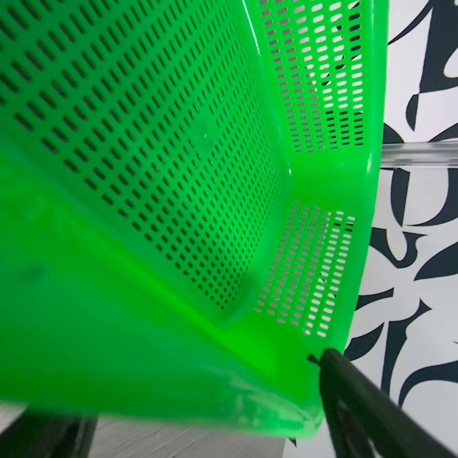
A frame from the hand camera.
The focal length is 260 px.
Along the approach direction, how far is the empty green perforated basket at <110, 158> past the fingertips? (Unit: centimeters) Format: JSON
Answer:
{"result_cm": 7.5}
